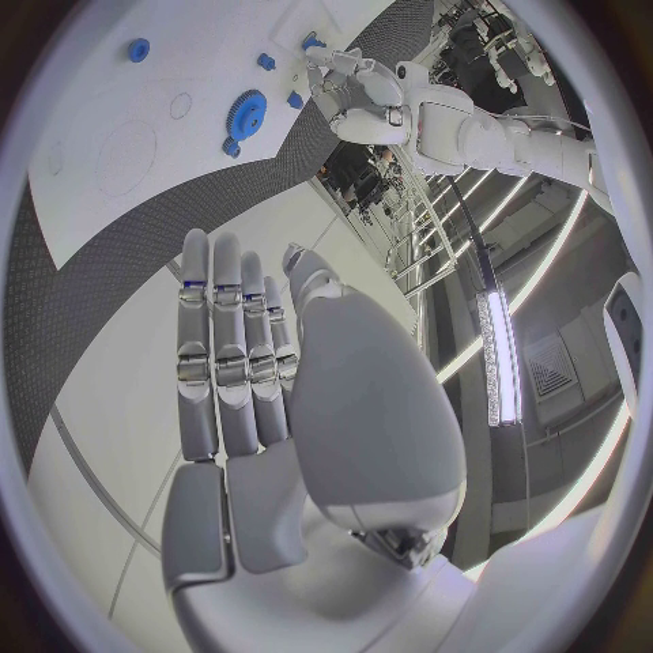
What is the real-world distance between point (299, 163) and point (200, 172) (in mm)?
341

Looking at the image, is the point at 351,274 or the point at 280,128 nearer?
the point at 280,128

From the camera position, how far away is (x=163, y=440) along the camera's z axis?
0.666 meters

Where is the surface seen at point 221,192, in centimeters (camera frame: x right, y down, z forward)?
(-15.6, -17.1, 23.9)

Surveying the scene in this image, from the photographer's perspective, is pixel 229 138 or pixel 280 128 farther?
pixel 280 128

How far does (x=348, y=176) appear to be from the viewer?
1601 millimetres

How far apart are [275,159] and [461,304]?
347.0cm

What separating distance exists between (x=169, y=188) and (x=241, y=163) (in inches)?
4.98

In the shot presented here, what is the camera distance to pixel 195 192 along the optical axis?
18.6 centimetres

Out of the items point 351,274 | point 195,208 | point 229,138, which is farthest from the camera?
point 351,274

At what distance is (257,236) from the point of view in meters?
1.015

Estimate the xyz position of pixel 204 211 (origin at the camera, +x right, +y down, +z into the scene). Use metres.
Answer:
(-0.180, -0.145, 0.236)

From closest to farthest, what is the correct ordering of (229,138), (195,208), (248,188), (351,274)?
(229,138) → (195,208) → (248,188) → (351,274)

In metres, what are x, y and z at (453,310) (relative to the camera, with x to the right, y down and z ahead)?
(2.333, -0.223, 2.709)

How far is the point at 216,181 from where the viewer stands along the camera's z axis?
0.210 meters

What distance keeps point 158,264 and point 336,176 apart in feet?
6.401

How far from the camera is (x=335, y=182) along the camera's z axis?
68.51 inches

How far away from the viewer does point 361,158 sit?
146.9cm

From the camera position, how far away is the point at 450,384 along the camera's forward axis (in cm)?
234.4

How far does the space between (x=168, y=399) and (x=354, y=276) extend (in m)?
1.330

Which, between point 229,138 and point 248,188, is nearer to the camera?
point 229,138

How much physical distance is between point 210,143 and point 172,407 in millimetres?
993

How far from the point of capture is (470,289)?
2616 millimetres
